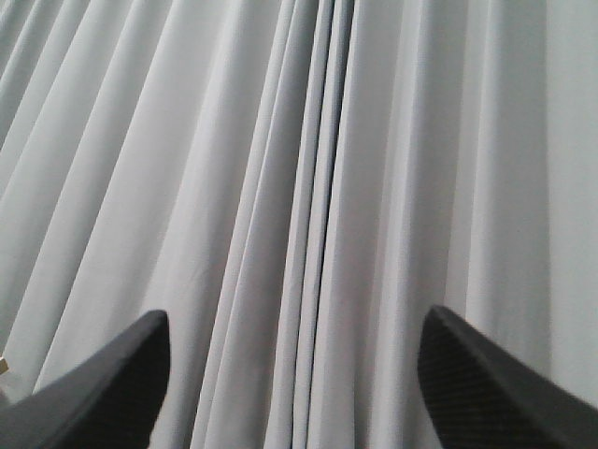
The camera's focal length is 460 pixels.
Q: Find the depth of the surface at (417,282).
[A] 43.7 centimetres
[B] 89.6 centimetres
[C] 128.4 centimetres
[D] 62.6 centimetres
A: D
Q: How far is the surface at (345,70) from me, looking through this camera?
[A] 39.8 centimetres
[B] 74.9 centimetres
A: B
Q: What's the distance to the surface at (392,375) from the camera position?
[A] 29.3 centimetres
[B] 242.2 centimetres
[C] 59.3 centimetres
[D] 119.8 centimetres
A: C
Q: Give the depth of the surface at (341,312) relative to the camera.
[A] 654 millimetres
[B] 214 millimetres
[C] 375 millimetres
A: A
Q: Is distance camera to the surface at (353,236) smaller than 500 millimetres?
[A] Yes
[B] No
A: B
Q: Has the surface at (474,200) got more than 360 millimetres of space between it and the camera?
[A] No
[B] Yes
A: B
